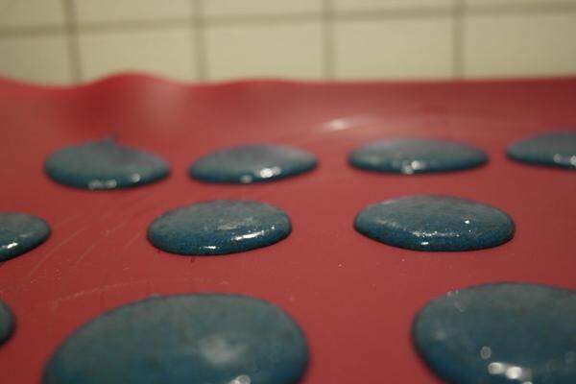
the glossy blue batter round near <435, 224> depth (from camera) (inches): 8
